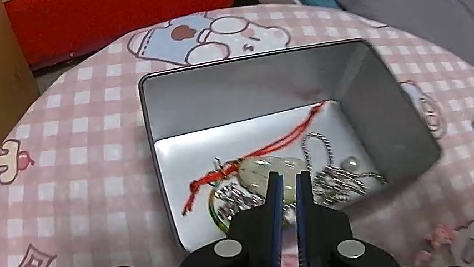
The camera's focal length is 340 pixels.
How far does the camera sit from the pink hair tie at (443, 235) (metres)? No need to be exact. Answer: 0.21
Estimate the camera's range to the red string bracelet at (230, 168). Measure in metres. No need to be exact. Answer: 0.21
